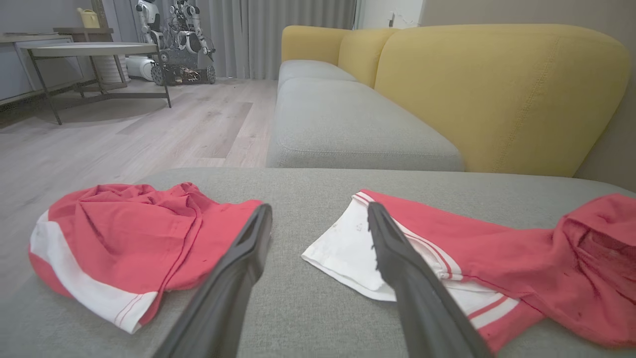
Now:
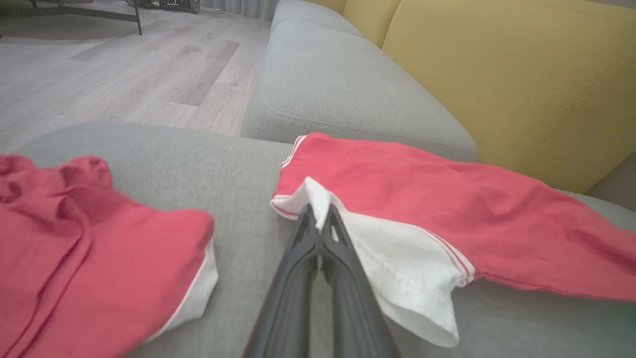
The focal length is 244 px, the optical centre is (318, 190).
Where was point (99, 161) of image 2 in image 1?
[192, 184]
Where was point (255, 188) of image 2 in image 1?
[284, 192]
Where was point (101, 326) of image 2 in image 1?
[217, 250]
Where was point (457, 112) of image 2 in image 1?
[442, 128]
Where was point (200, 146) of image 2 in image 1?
[245, 174]
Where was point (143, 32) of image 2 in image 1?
[172, 105]
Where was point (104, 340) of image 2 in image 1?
[221, 254]
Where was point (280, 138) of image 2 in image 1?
[296, 166]
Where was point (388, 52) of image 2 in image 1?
[379, 91]
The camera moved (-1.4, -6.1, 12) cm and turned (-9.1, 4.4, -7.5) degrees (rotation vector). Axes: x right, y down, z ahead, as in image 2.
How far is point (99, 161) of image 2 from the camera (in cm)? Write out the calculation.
Same point in image 1: (192, 184)
Lens distortion: too large to triangulate
Estimated depth ≈ 19.6 cm
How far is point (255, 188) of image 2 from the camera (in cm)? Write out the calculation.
Same point in image 1: (284, 192)
Lens distortion: small
Corrected for the turn = (284, 192) rotated by (9.1, -4.4, 7.5) degrees = (267, 147)
Parallax in y = 147 - 188 = -41 px
Pixels from centre = 147 - 190 = -43 px
Depth = (focal length · move down - pixels from centre · move ahead) / parallax = (244 · (-6.1) - (-43) · 12) / (-41) = (-1488.4 - (-516)) / (-41) = -972.4 / (-41) = 23.7 cm
